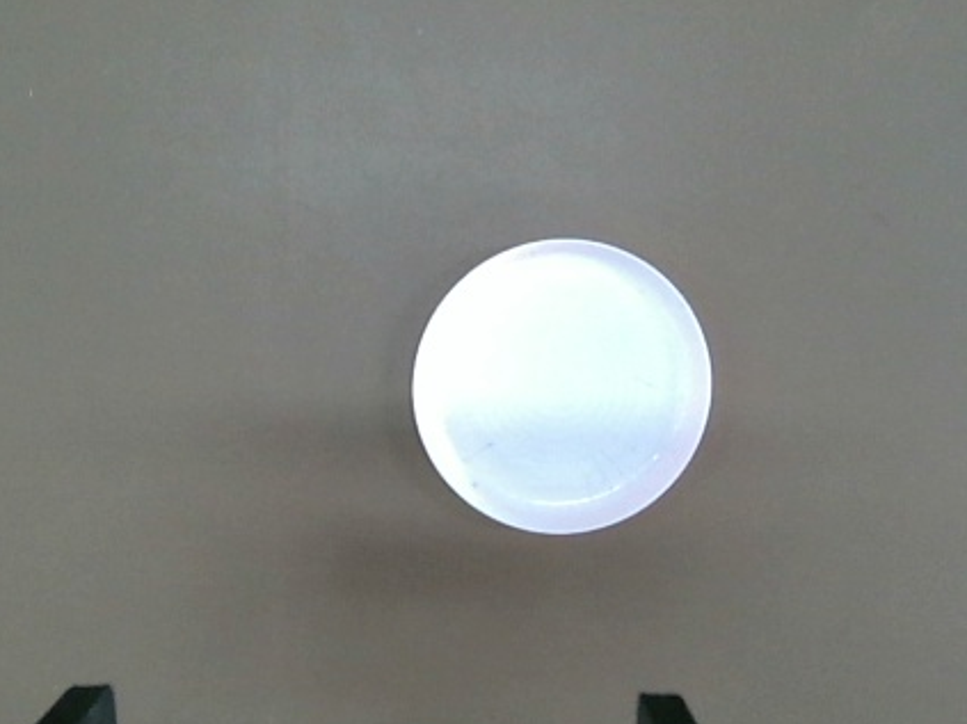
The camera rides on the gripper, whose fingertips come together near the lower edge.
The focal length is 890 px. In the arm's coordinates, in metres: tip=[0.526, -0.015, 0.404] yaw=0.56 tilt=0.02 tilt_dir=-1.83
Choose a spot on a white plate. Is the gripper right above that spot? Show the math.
White plate: pixel (561, 377)
Where the gripper would land: (426, 408)
Offset right in the image: about 0.085 m
Offset up in the image: about 0.017 m
Image right, in the arm's axes = (cos(yaw), sin(yaw)) = (cos(0.56), sin(0.56)) = (0.847, 0.531)
Image up, in the arm's axes = (-sin(yaw), cos(yaw)) = (-0.531, 0.847)
Move = offset right * image right + offset up * image up = 0.085 * (0.847, 0.531) + 0.017 * (-0.531, 0.847) = (0.063, 0.060) m
Target = tip + move = (0.526, -0.015) + (0.063, 0.060) = (0.589, 0.045) m
Distance to move = sqrt(0.063^2 + 0.060^2) = 0.087 m
Lined up (within 0.02 m)? 0.087 >= 0.02, so no
